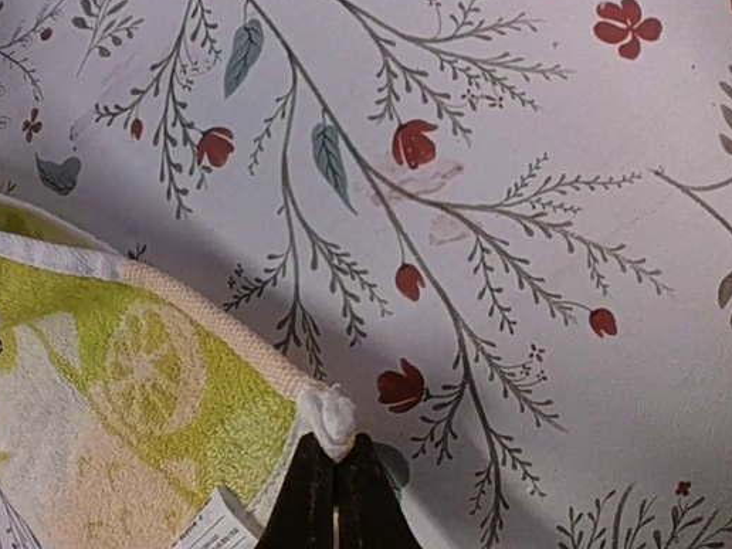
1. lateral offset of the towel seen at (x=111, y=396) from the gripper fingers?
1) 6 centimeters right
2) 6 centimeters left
2
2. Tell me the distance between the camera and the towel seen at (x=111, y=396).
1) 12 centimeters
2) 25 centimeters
1
